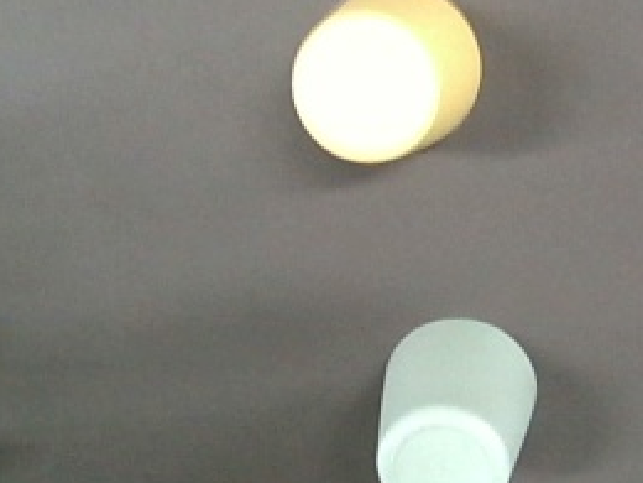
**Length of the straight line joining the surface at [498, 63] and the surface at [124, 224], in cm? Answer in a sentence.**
The Euclidean distance from the surface at [498, 63] to the surface at [124, 224] measures 20.1 cm.

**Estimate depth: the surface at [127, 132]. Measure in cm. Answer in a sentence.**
The camera is separated from the surface at [127, 132] by 48.3 cm.

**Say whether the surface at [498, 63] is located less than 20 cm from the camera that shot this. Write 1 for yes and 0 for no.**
0

